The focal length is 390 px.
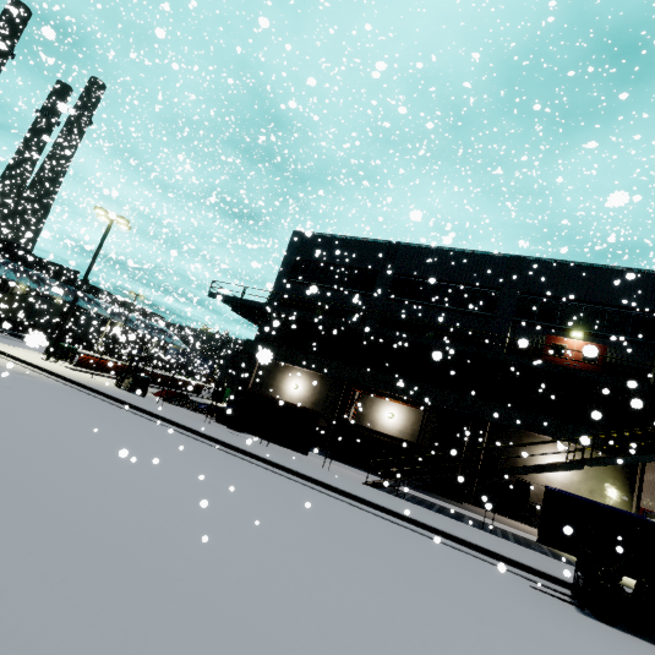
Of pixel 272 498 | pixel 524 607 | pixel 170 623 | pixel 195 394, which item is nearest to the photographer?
pixel 170 623

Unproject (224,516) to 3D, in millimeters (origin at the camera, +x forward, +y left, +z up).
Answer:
(7790, 2041, -3756)

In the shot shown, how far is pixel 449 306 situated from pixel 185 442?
18.0 meters

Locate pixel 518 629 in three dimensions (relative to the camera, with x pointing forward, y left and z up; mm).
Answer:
(6827, -3333, -5282)

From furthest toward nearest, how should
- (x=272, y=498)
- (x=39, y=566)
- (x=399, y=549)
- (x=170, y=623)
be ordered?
(x=272, y=498) > (x=399, y=549) > (x=39, y=566) > (x=170, y=623)

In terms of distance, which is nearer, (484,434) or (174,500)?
(174,500)

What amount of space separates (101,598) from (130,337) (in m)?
6.48

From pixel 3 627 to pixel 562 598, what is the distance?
11.4 m

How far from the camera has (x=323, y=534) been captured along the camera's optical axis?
28.3 feet

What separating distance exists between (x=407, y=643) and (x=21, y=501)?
578cm

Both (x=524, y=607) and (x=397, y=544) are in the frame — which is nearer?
(x=524, y=607)

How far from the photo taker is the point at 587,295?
891 inches

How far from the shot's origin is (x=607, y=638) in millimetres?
7835

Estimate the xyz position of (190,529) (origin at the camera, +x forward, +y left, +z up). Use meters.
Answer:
(6.61, 2.31, -3.41)

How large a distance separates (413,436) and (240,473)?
14.2 m

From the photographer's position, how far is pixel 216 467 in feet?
38.3

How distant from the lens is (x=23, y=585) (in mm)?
3956

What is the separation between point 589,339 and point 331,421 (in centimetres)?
1589

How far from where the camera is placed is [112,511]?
6.33 m

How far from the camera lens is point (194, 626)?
13.6 feet

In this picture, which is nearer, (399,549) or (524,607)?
(524,607)

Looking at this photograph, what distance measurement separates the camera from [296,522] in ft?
29.2

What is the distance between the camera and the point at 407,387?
23.3 metres
